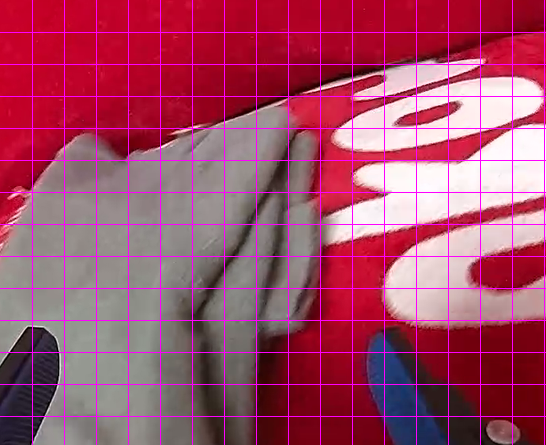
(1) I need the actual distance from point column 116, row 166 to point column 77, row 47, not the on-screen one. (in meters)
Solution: ~0.112 m
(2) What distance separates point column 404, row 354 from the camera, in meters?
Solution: ~0.103 m
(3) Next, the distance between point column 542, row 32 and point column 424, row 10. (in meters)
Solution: ~0.100 m
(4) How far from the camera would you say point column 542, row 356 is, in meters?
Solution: ~0.160 m
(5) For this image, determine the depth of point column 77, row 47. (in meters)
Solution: ~0.364 m
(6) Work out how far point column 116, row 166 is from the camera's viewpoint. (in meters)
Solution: ~0.359 m
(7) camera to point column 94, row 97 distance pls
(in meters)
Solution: ~0.391 m
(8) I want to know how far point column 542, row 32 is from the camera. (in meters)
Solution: ~0.311 m
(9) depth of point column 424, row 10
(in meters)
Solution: ~0.308 m
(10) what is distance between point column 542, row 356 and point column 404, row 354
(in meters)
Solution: ~0.096 m
